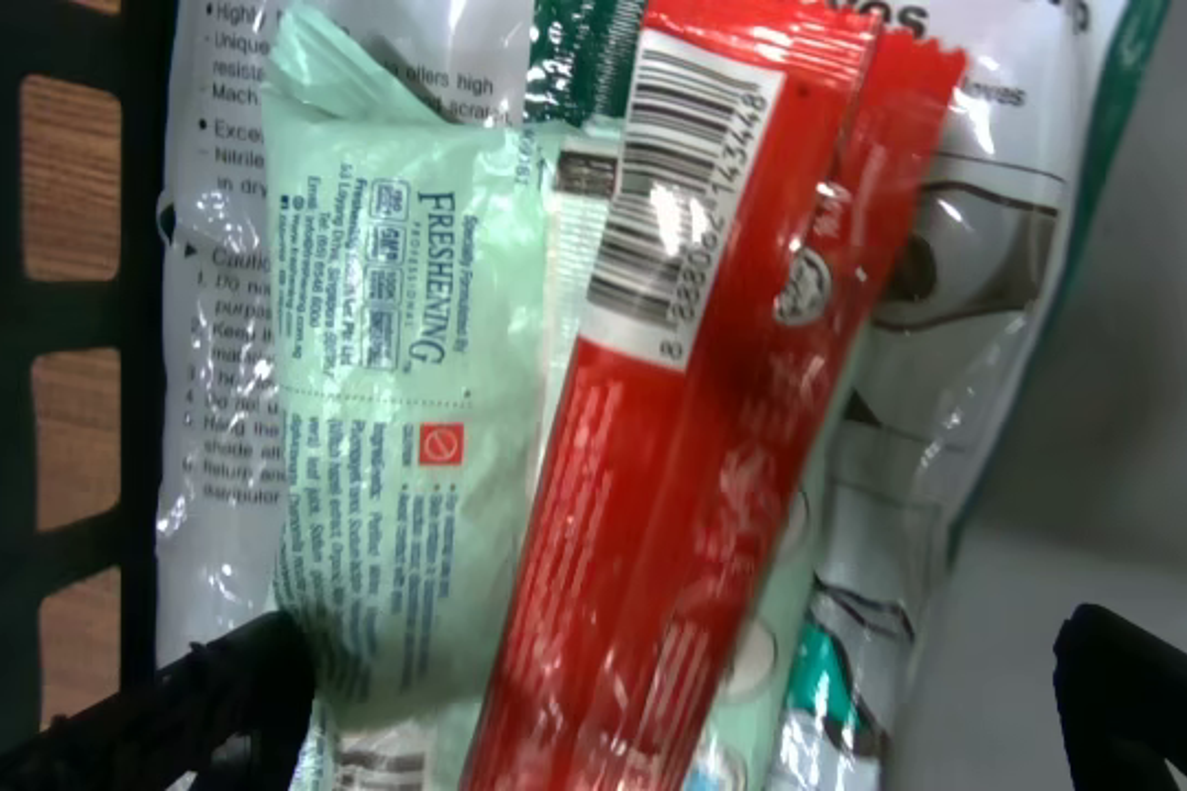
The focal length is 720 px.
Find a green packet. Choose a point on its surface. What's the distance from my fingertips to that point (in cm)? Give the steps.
Where the fingertips would meet: at (678, 649), depth ≈ 9.5 cm
Green packet: at (407, 212), depth ≈ 8.2 cm
Ahead = object depth − fingertip depth = 8.2 − 9.5 = -1.3 cm
Right of the fingertips ≈ -3.1 cm
Down from the fingertips ≈ -5.5 cm
Distance = √(ahead² + right² + down²) = √((-1.3)² + (-3.1)² + (-5.5)²) = 6.4 cm
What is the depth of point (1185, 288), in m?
0.10
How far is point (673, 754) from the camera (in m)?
0.09
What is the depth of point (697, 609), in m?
0.08
